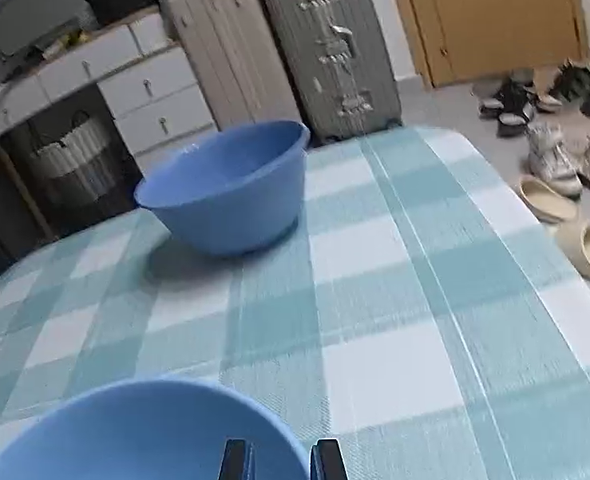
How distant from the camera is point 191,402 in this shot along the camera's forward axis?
0.595ft

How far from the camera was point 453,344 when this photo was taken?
0.281m

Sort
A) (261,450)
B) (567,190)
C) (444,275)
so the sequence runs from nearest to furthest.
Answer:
(261,450) < (444,275) < (567,190)

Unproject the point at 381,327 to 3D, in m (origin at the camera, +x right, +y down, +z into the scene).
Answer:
(0.057, 0.056, 0.314)

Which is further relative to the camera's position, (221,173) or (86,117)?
(86,117)

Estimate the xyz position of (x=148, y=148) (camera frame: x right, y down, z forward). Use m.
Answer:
(-0.537, -0.353, 1.758)

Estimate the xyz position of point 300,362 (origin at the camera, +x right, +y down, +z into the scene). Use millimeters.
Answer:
(4, 79, 309)

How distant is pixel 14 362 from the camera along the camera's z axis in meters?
0.430

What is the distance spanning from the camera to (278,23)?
1559 mm

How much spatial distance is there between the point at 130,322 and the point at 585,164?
3.909 feet

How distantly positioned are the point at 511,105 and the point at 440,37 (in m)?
0.637

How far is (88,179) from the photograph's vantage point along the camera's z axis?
1.800 m

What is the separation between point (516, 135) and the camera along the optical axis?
4.950ft

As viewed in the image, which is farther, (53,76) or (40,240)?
(40,240)

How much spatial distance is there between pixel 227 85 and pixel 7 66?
1.169m

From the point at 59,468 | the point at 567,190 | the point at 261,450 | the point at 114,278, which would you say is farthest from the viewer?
the point at 567,190

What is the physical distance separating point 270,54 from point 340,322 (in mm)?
1448

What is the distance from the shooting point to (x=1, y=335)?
0.495 m

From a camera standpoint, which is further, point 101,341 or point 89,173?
point 89,173

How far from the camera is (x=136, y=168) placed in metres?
1.815

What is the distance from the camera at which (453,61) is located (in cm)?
206.8

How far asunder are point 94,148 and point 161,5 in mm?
615

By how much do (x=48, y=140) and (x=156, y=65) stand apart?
0.801 m
